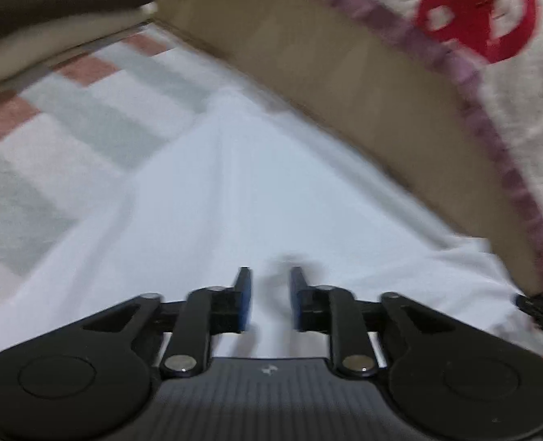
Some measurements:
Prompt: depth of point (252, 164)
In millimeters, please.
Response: 306 millimeters

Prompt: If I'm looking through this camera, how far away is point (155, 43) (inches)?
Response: 13.5 inches

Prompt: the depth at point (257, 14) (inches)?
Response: 15.1 inches

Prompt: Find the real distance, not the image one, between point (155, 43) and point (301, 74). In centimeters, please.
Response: 22.9 centimeters

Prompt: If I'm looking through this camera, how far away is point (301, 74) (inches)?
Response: 17.4 inches

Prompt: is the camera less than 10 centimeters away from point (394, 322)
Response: Yes

